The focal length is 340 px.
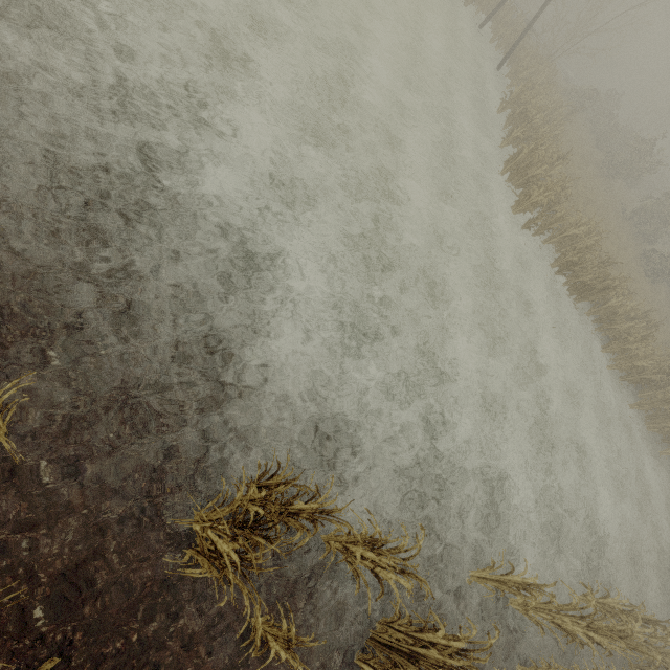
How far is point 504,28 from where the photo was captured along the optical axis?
21531mm

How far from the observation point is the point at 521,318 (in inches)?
451

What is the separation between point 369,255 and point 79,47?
625cm

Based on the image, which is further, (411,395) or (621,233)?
(621,233)

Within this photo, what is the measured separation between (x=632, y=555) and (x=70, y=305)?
15405mm

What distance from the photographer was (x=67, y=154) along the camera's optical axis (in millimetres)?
4777

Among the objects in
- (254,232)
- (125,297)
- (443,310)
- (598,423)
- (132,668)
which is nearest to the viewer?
(132,668)

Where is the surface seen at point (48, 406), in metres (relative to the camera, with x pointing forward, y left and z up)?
(3.72, 3.18, -0.80)

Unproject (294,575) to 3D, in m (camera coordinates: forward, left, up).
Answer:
(4.57, 0.55, -3.28)

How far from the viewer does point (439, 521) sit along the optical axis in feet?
20.9

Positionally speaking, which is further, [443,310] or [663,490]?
[663,490]

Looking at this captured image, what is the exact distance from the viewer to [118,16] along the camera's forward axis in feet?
20.2

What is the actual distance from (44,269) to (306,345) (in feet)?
12.3

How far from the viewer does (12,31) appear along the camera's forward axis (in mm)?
4930

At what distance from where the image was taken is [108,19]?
6000mm

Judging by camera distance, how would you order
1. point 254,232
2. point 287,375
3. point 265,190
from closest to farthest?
point 287,375 → point 254,232 → point 265,190

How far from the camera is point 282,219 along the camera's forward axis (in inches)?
267

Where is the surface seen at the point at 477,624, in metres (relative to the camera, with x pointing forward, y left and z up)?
(6.05, -2.58, -5.22)

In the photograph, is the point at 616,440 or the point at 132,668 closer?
the point at 132,668

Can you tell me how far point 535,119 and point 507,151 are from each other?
1.79 meters

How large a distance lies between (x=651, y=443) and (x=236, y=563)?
18477mm

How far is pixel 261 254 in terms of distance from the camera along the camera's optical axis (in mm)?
6156

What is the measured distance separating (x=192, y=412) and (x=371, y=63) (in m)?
13.1
